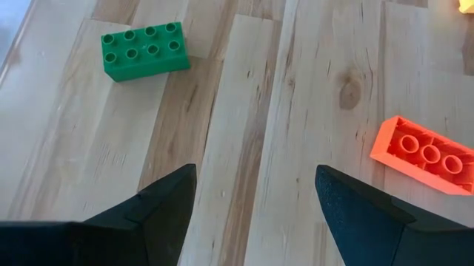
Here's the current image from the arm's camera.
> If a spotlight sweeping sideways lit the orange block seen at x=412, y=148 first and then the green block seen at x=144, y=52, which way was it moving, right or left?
left
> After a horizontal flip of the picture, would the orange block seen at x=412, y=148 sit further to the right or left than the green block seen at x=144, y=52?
left
